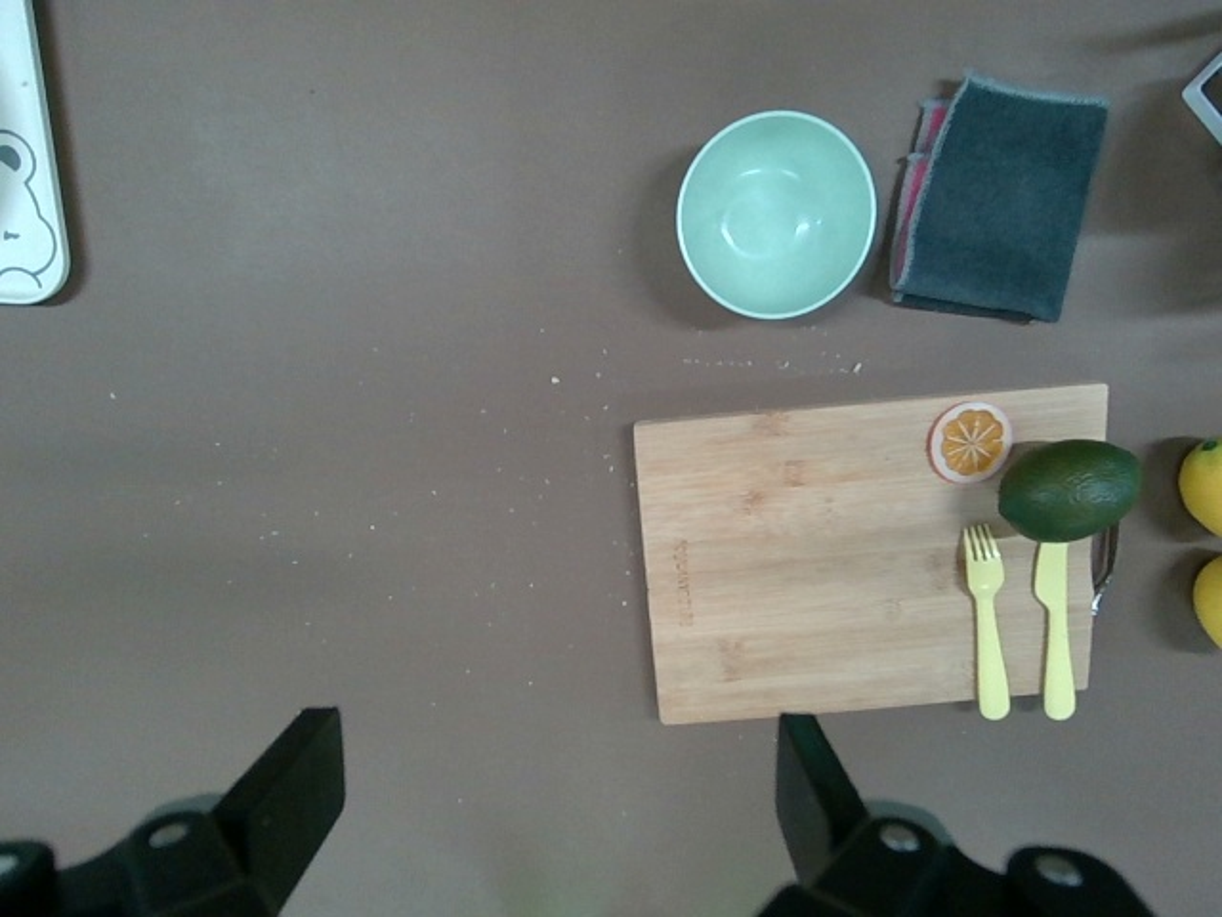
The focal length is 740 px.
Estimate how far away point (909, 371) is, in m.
0.52
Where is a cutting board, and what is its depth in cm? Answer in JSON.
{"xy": [799, 530], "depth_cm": 52.9}
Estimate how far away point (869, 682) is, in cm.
55.9
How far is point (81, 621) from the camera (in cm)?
56.9
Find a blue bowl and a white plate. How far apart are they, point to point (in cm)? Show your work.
Blue bowl: at (778, 211), depth ≈ 47.9 cm
White plate: at (31, 209), depth ≈ 49.5 cm
Difference across the image ≈ 50.1 cm
Depth difference = 49.5 - 47.9 = 1.6 cm
Distance = √(difference across the image² + depth difference²) = √(50.1² + 1.6²) = 50.1 cm
